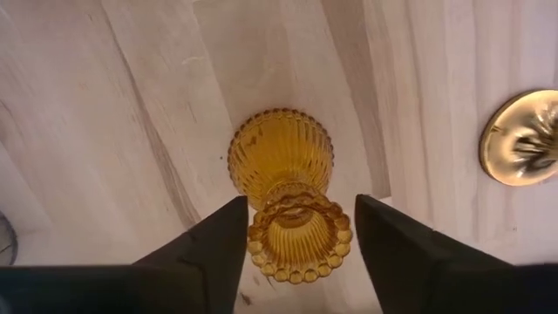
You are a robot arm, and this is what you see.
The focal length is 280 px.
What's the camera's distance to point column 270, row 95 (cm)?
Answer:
approx. 17.4 centimetres
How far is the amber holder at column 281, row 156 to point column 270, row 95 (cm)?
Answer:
approx. 4.4 centimetres
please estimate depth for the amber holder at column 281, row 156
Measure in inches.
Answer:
approx. 6.0 inches
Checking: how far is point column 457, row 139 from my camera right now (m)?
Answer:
approx. 0.191 metres
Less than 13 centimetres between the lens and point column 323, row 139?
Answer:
nope
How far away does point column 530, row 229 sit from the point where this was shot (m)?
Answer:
approx. 0.219 metres
